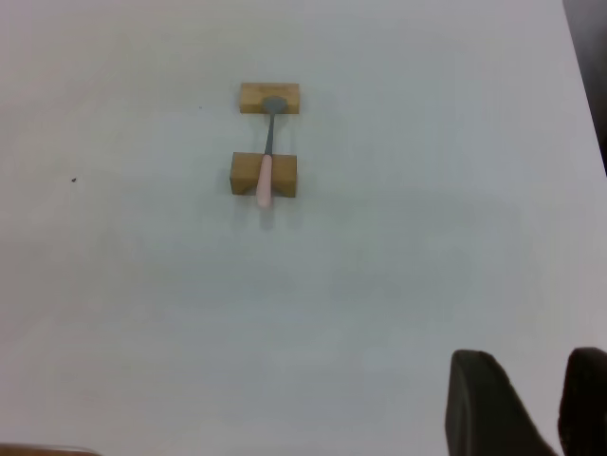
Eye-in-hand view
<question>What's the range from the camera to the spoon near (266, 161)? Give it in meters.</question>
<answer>The spoon near (266, 161) sits about 0.535 m away.</answer>
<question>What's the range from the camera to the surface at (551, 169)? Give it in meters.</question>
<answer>The surface at (551, 169) sits about 0.585 m away.</answer>
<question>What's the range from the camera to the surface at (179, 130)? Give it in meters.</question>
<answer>The surface at (179, 130) sits about 0.599 m away.</answer>
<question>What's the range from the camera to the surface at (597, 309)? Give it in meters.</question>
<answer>The surface at (597, 309) sits about 0.508 m away.</answer>
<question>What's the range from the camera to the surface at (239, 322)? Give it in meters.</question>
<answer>The surface at (239, 322) sits about 0.492 m away.</answer>
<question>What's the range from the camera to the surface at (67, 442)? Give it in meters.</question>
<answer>The surface at (67, 442) sits about 0.441 m away.</answer>
